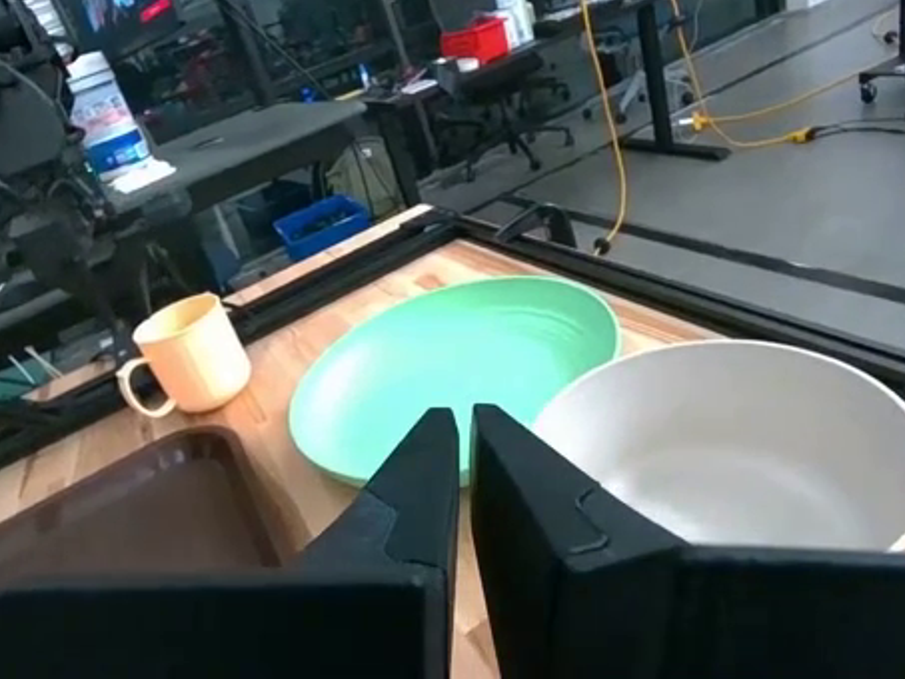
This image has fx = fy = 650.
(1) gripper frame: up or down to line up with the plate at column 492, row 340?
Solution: For pointing at the plate at column 492, row 340, the required vertical shift in the gripper frame is down.
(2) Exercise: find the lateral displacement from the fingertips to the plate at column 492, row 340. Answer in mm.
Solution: 67 mm right to line up with the plate at column 492, row 340.
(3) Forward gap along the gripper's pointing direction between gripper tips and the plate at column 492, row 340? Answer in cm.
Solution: 40.0 cm forward.
